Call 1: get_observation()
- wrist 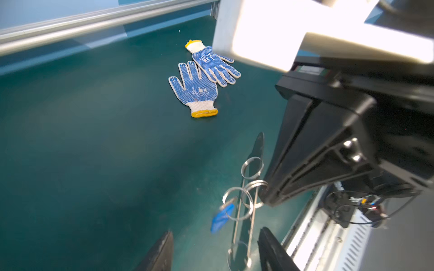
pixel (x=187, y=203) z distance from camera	31.2 cm
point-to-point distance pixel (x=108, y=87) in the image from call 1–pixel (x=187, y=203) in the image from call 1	36.2 cm
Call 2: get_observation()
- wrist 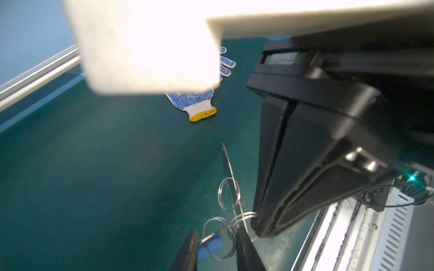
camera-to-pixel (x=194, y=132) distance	38.5 cm
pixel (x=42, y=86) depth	37.5 cm
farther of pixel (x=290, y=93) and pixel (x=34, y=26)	pixel (x=34, y=26)
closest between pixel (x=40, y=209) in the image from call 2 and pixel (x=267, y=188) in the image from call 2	pixel (x=267, y=188) in the image from call 2
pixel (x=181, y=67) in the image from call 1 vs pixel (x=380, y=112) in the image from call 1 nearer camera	pixel (x=380, y=112) in the image from call 1
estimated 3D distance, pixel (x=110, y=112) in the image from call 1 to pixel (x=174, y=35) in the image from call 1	37.8 cm
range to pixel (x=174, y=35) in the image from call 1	56.2 cm
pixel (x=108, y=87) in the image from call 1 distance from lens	40.8 cm
